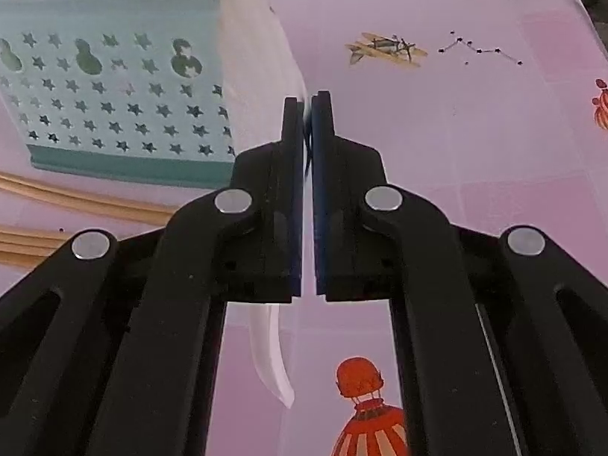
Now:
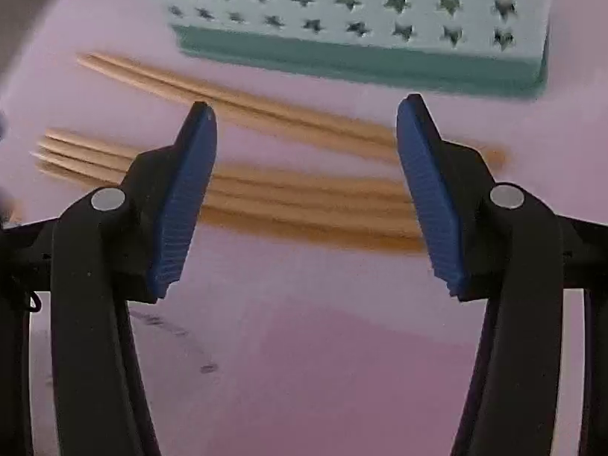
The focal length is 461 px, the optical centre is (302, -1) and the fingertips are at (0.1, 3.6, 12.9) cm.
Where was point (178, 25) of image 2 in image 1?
[33, 145]
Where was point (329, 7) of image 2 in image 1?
[131, 134]
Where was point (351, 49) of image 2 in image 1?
[146, 160]
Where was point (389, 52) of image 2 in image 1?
[169, 162]
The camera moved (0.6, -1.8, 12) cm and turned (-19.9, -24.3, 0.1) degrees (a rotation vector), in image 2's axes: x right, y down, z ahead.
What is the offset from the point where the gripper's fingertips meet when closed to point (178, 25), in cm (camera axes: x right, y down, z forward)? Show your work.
In image 1: (33, 145)
Lens distortion: too large to triangulate
Depth ~ 22.0 cm
Right of the camera ~ -6.1 cm
Down from the camera ~ 1.3 cm
Offset = (right, down, depth) - fingertips = (-6.1, 1.3, 22.0) - (0.1, 3.6, 12.9) = (-6.2, -2.3, 9.1) cm
Would closing now pinch that exact spot? no
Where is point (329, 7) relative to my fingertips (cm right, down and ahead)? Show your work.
In image 1: (131, 134)
Lens distortion: too large to triangulate
Depth ~ 16.8 cm
Right of the camera = (x - centre x) * depth / focal length = (329 - 302) * 16.8 / 461 = 1.0 cm
Down from the camera = (y - centre y) * depth / focal length = (7 - (-1)) * 16.8 / 461 = 0.3 cm
Offset = (right, down, depth) - fingertips = (1.0, 0.3, 16.8) - (0.1, 3.6, 12.9) = (0.9, -3.3, 3.9) cm
Would closing now pinch that exact spot? no
